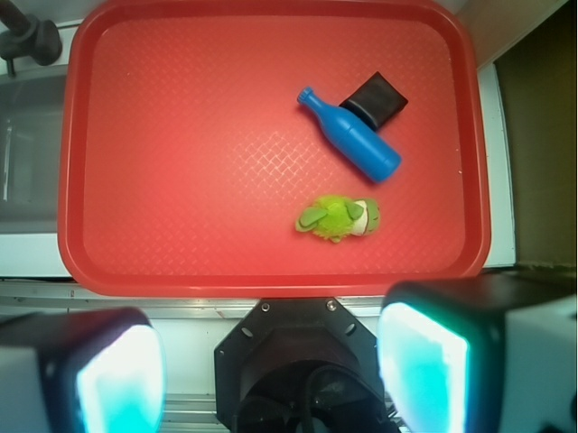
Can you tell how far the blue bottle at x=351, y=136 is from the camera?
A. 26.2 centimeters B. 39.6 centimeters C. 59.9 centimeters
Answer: A
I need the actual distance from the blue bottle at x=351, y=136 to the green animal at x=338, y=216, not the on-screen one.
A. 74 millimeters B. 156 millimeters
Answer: A
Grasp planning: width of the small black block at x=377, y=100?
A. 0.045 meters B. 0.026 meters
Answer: A
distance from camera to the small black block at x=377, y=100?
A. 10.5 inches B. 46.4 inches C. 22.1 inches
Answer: A
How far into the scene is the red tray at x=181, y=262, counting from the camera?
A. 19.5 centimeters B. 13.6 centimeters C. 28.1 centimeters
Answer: C
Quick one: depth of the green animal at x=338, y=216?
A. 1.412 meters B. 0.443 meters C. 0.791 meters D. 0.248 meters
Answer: D
